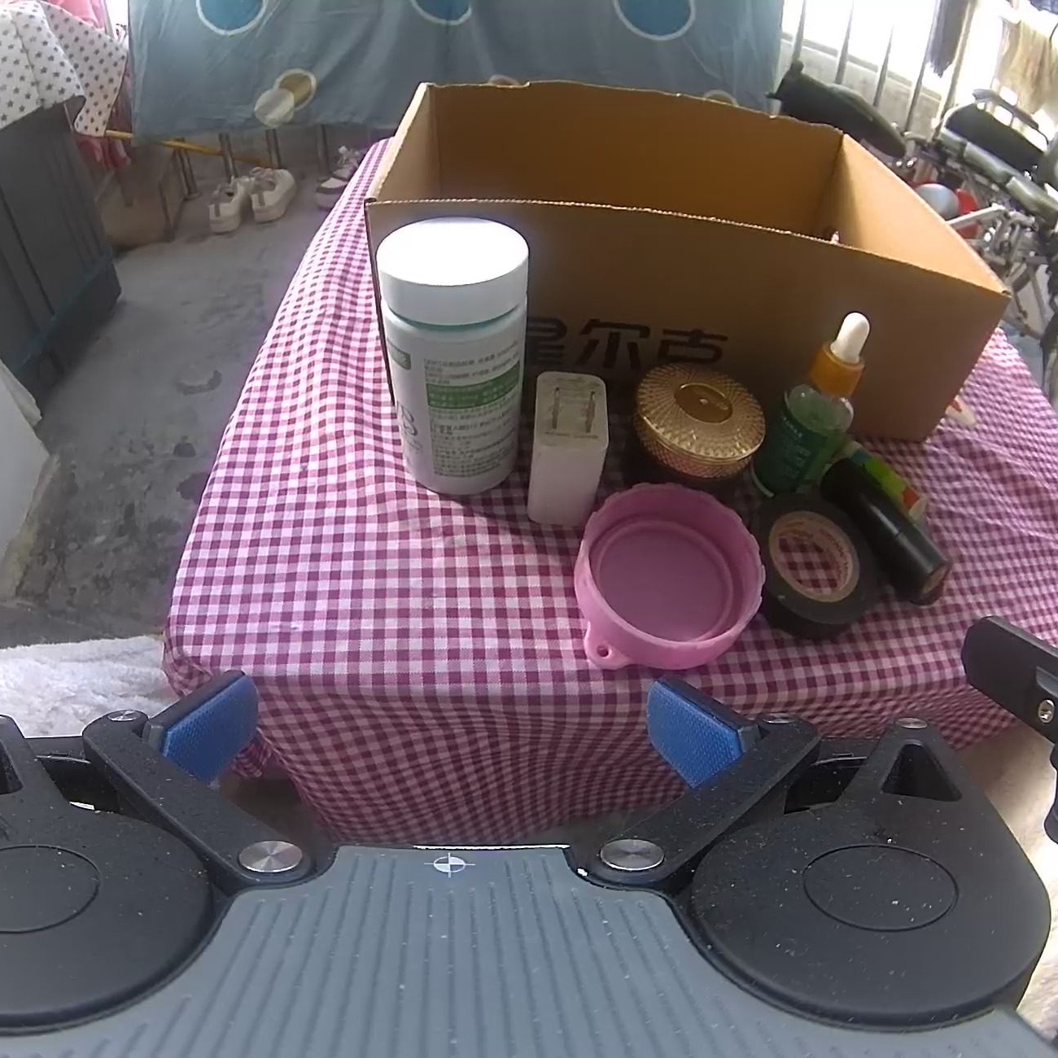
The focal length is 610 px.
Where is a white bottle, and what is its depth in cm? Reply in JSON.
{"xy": [452, 277], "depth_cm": 17.0}
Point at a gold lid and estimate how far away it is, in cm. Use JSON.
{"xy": [701, 424], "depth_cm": 21.2}
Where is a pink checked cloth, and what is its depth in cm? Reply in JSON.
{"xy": [402, 626], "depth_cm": 21.5}
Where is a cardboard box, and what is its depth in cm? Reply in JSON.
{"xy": [687, 240], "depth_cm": 19.1}
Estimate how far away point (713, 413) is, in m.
0.215
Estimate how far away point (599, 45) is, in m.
1.072
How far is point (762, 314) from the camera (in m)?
0.215
